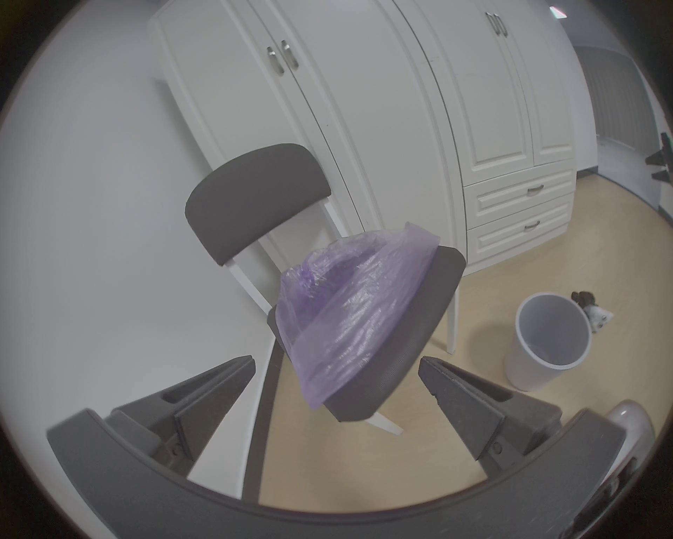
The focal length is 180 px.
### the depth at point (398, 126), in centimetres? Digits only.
44.7

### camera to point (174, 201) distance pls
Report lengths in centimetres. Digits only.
54.5

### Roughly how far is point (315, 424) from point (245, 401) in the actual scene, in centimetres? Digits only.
28.6

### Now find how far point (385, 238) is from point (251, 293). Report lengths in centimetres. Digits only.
36.4

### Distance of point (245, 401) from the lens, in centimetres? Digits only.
56.4

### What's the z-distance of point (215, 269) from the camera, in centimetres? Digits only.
68.1

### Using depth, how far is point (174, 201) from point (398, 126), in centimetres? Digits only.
85.3

